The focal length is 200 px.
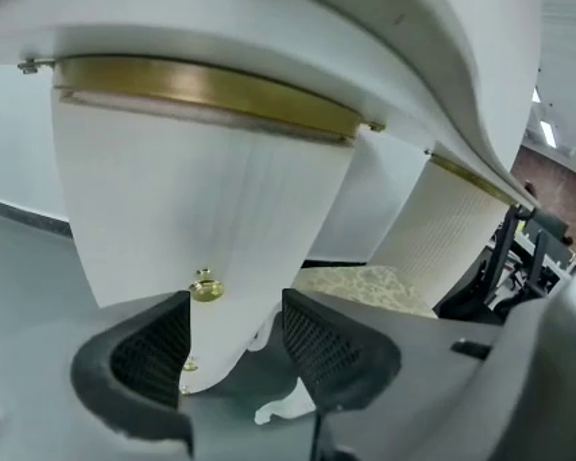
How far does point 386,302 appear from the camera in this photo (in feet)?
1.494

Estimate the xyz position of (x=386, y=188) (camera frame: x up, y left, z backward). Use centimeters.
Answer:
(12.8, -32.4, -65.2)

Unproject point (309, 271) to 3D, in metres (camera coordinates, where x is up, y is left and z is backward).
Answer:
(-0.090, -0.048, -0.461)

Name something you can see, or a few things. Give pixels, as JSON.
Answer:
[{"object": "small gold knob", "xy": [205, 285]}, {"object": "gold band", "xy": [211, 93]}]

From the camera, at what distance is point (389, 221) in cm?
74.7

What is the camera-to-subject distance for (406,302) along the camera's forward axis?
1.561 feet

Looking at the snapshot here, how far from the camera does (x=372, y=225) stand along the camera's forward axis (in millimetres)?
749

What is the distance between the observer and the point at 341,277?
486 millimetres

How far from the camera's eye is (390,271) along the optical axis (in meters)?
0.560

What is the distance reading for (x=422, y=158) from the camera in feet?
1.986

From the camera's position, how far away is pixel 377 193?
2.166 ft
